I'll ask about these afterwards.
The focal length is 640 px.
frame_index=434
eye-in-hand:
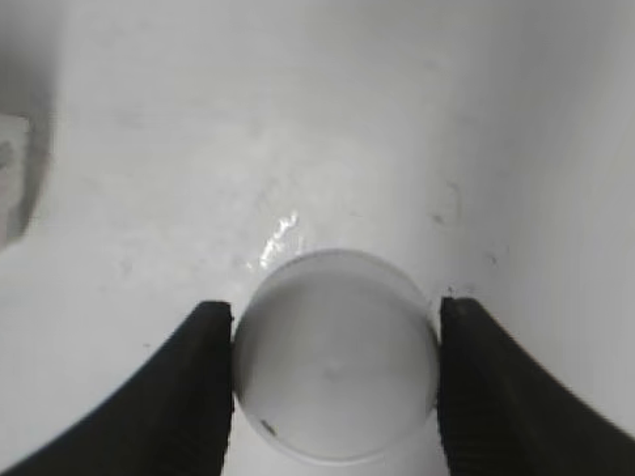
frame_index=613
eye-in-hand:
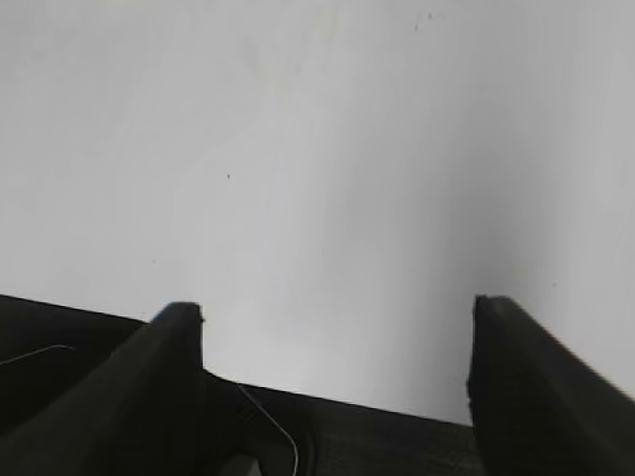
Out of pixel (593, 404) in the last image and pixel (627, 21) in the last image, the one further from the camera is pixel (627, 21) in the last image.
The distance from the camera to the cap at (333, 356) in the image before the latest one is 11.2 cm.
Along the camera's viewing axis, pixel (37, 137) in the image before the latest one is 25.4 cm out.
